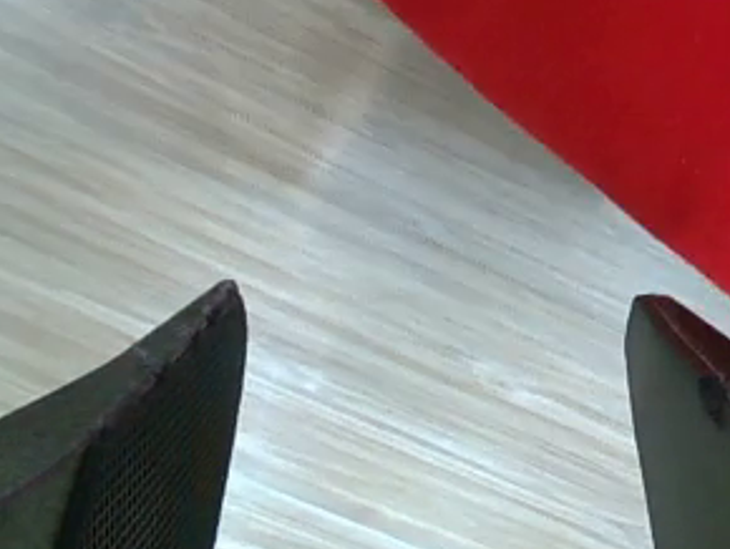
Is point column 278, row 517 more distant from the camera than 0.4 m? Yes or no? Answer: No.
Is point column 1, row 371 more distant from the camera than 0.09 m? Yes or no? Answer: Yes.
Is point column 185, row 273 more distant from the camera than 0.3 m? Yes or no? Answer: No.
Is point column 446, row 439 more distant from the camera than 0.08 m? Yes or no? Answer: Yes.
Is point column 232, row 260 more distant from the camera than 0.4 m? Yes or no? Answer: No.
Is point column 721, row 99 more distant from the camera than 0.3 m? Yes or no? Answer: No.
